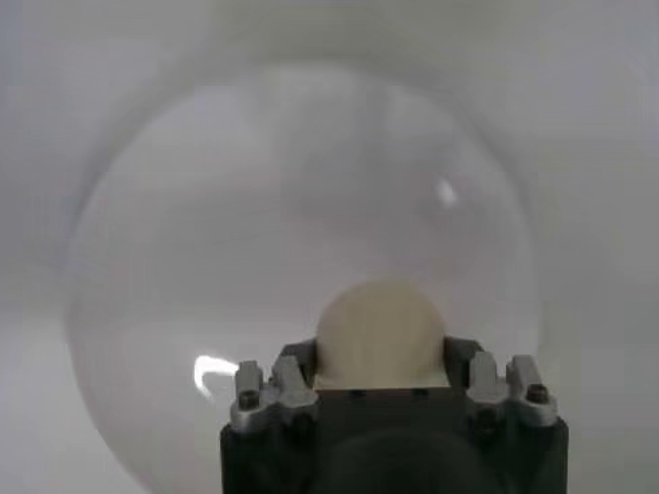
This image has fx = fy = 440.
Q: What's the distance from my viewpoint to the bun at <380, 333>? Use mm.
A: Approximately 225 millimeters.
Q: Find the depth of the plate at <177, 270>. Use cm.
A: Approximately 31.4 centimeters.
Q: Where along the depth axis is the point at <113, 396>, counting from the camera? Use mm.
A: Approximately 299 millimeters.
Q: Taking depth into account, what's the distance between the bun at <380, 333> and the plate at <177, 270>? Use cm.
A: Approximately 16.0 centimeters.
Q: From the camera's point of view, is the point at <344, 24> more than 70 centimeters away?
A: Nope.
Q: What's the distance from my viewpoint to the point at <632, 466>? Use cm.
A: Approximately 31.9 centimeters.
